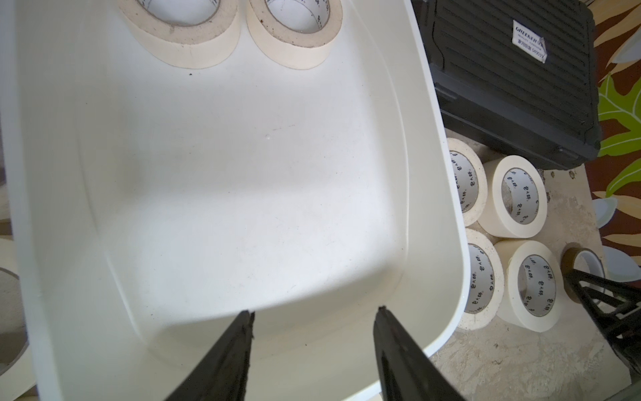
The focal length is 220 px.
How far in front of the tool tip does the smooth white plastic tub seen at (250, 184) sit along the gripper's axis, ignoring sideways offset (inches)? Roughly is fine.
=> 7
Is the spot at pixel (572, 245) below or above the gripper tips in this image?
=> above
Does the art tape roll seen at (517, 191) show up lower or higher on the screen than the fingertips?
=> higher
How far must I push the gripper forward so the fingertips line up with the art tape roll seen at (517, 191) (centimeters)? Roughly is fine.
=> 27
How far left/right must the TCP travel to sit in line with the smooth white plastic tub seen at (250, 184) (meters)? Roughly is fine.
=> 0.08 to the left
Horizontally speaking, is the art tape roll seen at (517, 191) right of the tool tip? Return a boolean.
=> true
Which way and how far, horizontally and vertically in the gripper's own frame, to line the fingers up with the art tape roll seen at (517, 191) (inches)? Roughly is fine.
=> 13 to the right, 3 down
